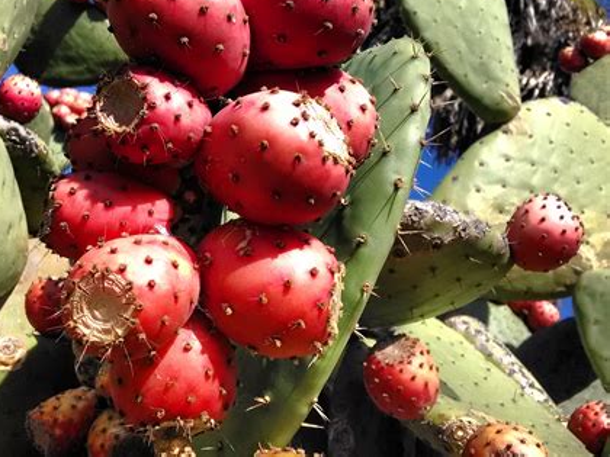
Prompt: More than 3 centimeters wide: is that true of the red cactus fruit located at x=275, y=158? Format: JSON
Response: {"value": true}

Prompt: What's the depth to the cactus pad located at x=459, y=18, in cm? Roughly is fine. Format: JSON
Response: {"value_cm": 130}

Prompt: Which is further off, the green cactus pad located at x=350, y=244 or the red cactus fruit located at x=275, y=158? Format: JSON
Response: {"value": "green cactus pad"}

